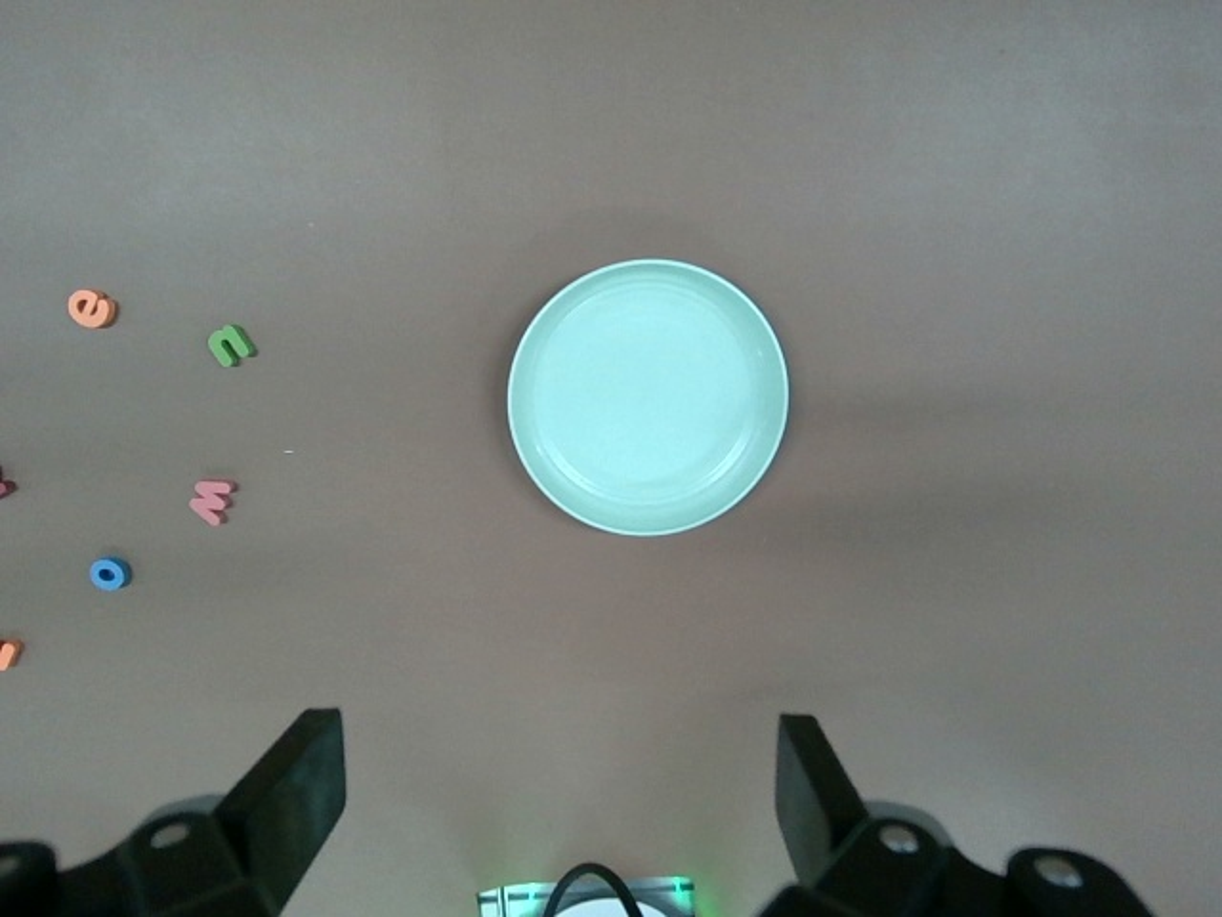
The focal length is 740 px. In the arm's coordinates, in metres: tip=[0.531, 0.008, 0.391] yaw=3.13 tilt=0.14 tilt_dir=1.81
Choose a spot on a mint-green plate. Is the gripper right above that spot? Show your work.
Mint-green plate: pixel (646, 381)
Where the gripper would land: (575, 409)
Gap right in the picture ≈ 0.051 m
Gap up in the picture ≈ 0.021 m
Picture right, in the arm's axes = (cos(yaw), sin(yaw)) = (cos(3.13), sin(3.13)) = (-1.000, 0.012)
Picture up, in the arm's axes = (-sin(yaw), cos(yaw)) = (-0.012, -1.000)
Move = gap right × picture right + gap up × picture up = 0.051 × (-1.000, 0.012) + 0.021 × (-0.012, -1.000) = (-0.051, -0.020) m
Target = tip + move = (0.531, 0.008) + (-0.051, -0.020) = (0.480, -0.012) m
Distance to move = √((-0.051)² + (-0.020)²) = 0.055 m
Lined up (within 0.02 m)? 0.055 ≥ 0.02, so no
